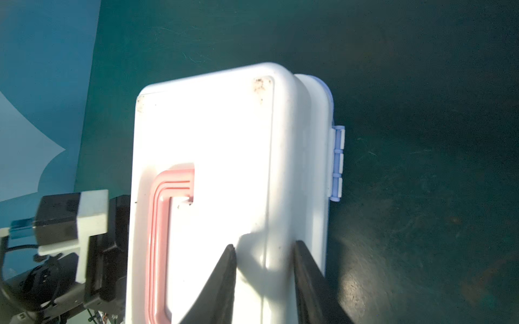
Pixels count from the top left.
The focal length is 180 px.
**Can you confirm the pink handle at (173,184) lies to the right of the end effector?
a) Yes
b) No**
b)

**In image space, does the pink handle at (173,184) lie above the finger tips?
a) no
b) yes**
b)

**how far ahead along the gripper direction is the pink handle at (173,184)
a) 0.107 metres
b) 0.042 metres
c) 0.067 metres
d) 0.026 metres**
b)

